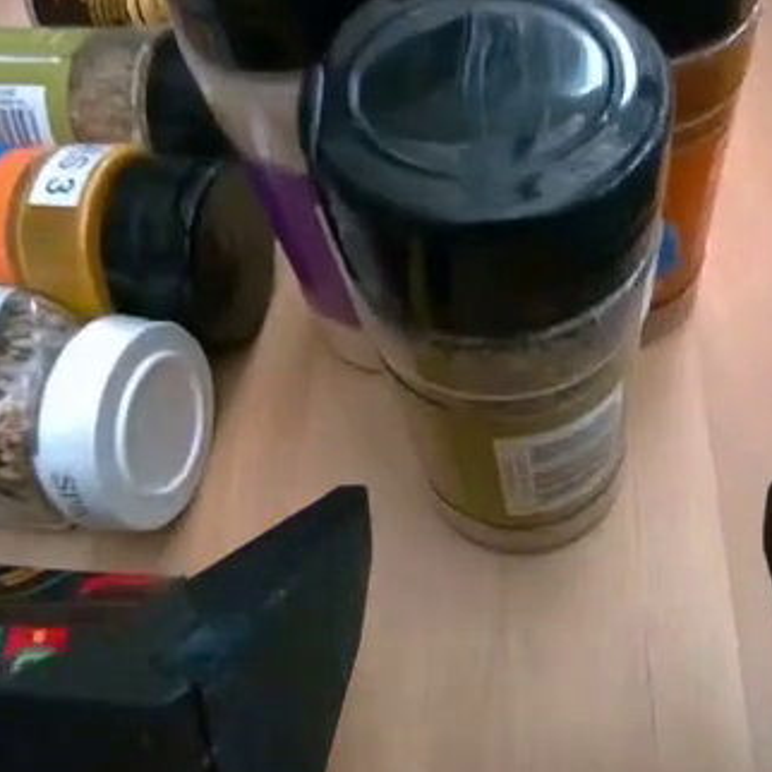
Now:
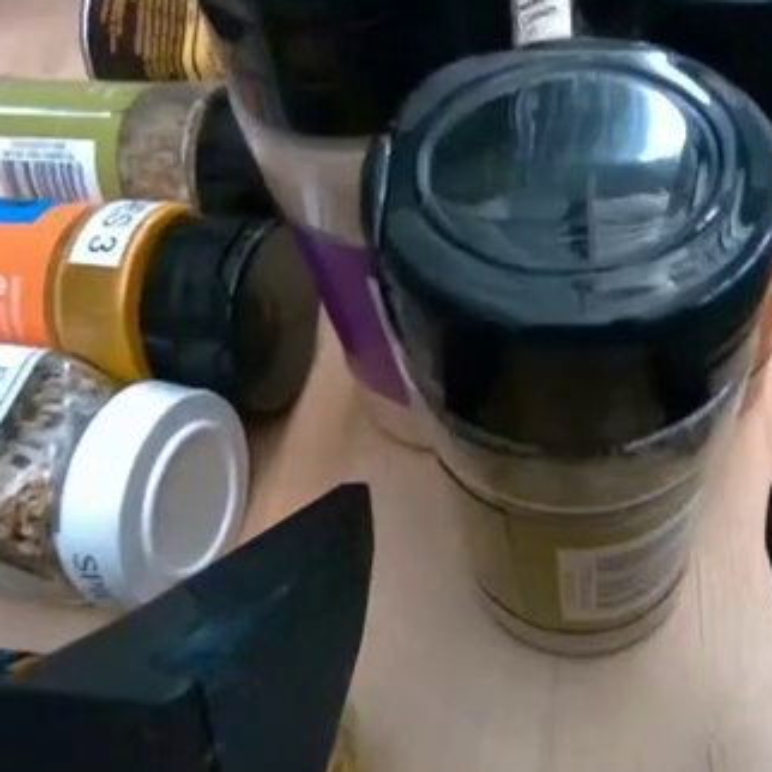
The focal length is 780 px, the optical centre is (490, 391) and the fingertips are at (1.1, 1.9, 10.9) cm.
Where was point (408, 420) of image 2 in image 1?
[361, 344]
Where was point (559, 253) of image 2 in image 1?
[476, 160]
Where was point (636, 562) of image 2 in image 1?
[567, 451]
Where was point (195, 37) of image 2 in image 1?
out of view
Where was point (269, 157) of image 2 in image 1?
[217, 94]
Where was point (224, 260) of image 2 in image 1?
[179, 197]
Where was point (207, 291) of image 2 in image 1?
[165, 227]
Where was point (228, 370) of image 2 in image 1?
[189, 302]
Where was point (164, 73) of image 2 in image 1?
[108, 19]
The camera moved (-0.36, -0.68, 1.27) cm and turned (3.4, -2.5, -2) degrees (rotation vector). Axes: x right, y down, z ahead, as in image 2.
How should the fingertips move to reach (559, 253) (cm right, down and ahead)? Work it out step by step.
Same point in image 1: (476, 160)
Lens distortion: small
Without the rotation = (476, 160) rotated by (-3.4, 2.5, 2) degrees = (517, 210)
Parallax in y = 210 - 253 = -43 px
Pixels from centre = 210 - 391 = -181 px
Depth = (focal length * move down - pixels from centre * move ahead) / parallax = (780 * (-0.68) - (-181) * 1.27) / (-43) = (-530.4 - (-229.87)) / (-43) = -300.53 / (-43) = 7.0 cm
Right of the camera = (x - centre x) * depth / focal length = (559 - 490) * 7.0 / 780 = 0.6 cm
Down from the camera = (y - centre y) * depth / focal length = (253 - 391) * 7.0 / 780 = -1.2 cm
Offset = (right, down, depth) - fingertips = (0.6, -1.2, 7.0) - (1.1, 1.9, 10.9) = (-0.5, -3.1, -3.9) cm
Would the fingertips close on that exact spot? no
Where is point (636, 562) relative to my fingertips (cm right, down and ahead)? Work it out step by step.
Same point in image 1: (567, 451)
Lens distortion: small
Without the rotation = (567, 451) rotated by (-3.4, 2.5, 2) degrees = (599, 502)
Parallax in y = 502 - 562 = -60 px
Pixels from centre = 502 - 391 = 111 px
Depth = (focal length * move down - pixels from centre * move ahead) / parallax = (780 * (-0.68) - 111 * 1.27) / (-60) = (-530.4 - 140.97) / (-60) = -671.37 / (-60) = 11.2 cm
Right of the camera = (x - centre x) * depth / focal length = (636 - 490) * 11.2 / 780 = 2.1 cm
Down from the camera = (y - centre y) * depth / focal length = (562 - 391) * 11.2 / 780 = 2.5 cm
Offset = (right, down, depth) - fingertips = (2.1, 2.5, 11.2) - (1.1, 1.9, 10.9) = (1.0, 0.6, 0.3) cm
Would the fingertips close on that exact spot? yes
